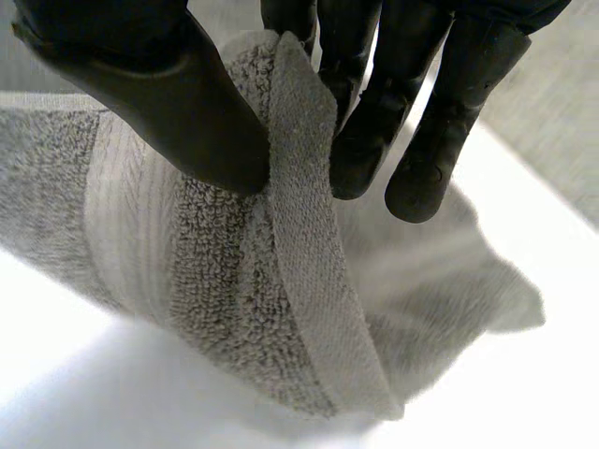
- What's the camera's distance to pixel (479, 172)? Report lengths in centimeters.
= 46.9
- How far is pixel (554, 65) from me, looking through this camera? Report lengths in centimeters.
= 48.6
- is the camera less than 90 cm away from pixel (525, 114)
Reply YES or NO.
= YES
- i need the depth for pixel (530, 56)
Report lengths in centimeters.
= 50.0
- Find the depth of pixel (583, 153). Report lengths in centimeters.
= 49.8
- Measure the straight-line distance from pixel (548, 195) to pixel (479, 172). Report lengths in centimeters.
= 13.1
